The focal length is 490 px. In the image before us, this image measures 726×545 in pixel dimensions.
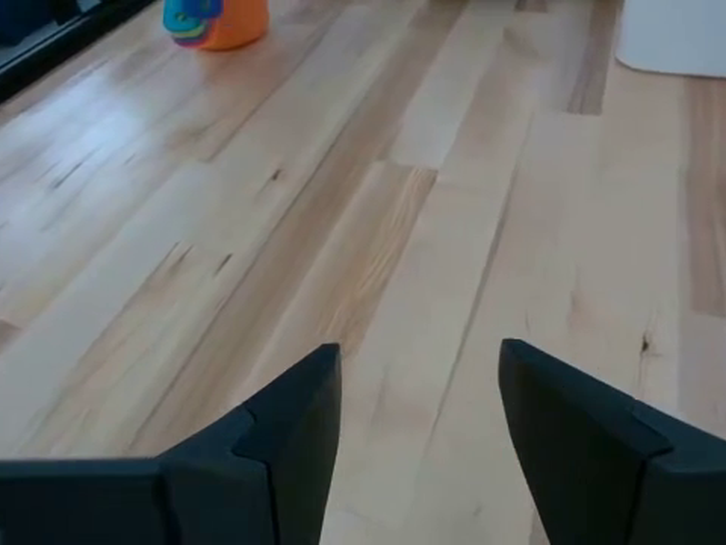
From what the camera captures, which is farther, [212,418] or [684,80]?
[684,80]

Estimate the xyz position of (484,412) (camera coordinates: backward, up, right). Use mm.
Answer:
(-204, -59, 51)

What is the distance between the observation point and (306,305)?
0.25 m

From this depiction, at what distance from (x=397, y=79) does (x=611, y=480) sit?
0.38 m

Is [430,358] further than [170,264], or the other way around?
[170,264]

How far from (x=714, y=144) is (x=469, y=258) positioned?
189 millimetres

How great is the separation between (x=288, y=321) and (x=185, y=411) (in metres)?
0.06

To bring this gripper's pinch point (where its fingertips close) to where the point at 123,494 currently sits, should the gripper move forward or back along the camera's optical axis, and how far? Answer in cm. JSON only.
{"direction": "back", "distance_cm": 7.3}

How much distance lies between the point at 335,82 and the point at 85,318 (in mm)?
263

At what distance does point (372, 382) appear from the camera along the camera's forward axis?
219 millimetres

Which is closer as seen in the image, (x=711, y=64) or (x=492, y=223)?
(x=492, y=223)

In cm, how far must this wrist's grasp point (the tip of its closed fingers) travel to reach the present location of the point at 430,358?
11.8

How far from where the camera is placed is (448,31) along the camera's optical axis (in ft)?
1.48

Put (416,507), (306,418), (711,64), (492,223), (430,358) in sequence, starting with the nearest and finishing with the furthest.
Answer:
1. (306,418)
2. (416,507)
3. (430,358)
4. (492,223)
5. (711,64)

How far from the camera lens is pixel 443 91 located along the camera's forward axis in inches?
14.89

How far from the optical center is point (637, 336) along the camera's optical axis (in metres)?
0.22

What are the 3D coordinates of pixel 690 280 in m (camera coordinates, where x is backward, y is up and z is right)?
(-0.238, -0.004, 0.163)

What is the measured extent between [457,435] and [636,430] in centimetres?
14.2

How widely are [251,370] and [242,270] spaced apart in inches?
2.61

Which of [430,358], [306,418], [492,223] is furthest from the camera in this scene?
[492,223]

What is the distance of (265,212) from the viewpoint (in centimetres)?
30.6

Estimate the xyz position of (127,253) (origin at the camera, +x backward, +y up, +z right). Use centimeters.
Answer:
(-29.6, 1.1, -14.1)

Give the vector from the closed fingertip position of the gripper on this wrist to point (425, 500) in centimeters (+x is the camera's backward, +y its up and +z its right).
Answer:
(-7.4, -6.6, 1.1)

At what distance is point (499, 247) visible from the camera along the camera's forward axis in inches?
10.43

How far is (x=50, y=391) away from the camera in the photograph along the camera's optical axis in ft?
0.77

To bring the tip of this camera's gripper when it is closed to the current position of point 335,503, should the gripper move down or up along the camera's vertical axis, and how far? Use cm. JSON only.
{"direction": "down", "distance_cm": 6.8}

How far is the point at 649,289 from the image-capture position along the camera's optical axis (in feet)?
0.78
